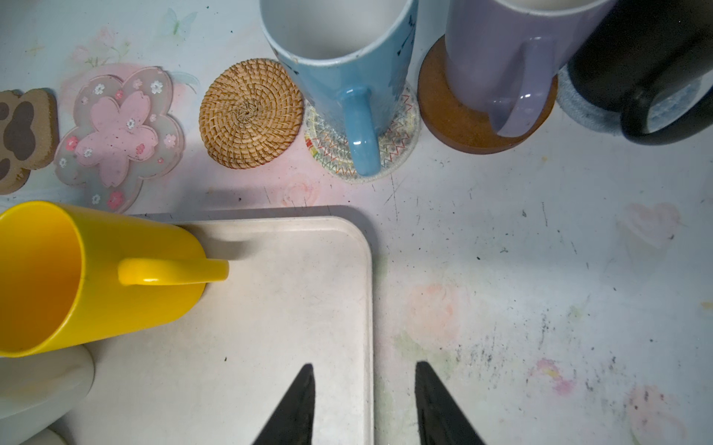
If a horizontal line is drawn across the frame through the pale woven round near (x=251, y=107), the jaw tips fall below it.
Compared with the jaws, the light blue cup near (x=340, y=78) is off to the left.
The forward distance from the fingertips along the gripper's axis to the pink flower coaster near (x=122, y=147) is 21.5 cm.
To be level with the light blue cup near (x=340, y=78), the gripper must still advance 8.3 cm.
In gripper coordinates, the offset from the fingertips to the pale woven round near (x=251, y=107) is 11.0 cm to the left, 7.9 cm up and 21.0 cm forward.
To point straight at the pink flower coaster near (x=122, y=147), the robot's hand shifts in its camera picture up.
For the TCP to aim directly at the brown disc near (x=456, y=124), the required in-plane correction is 7.9 cm to the right and 6.9 cm up.
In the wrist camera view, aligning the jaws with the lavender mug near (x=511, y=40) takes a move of 8.0 cm to the right and 11.3 cm up.
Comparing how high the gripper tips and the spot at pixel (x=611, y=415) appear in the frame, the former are higher.
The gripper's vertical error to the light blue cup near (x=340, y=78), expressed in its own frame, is 9.6 cm up.
